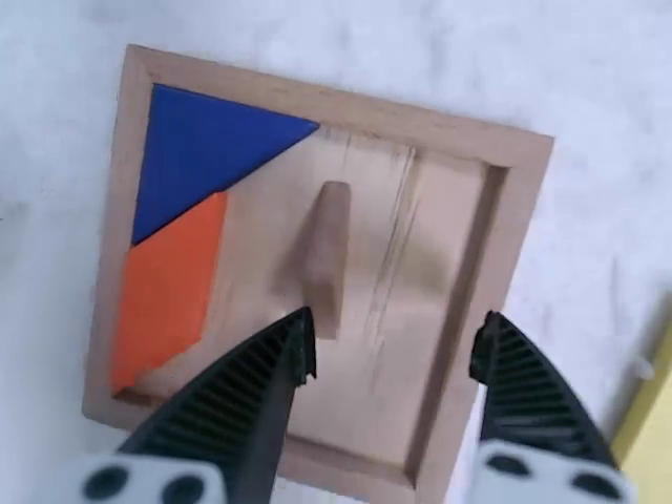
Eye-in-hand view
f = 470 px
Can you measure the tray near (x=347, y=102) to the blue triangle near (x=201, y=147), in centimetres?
I'd say 4.5 centimetres.
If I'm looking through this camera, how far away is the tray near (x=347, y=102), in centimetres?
13.3 centimetres from the camera.
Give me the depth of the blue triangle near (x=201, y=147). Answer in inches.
5.5 inches from the camera.
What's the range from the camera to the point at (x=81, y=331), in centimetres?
16.0 centimetres or so.
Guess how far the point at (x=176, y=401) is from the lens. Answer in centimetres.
Looks like 9.1 centimetres.
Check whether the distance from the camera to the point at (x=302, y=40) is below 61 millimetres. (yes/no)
no
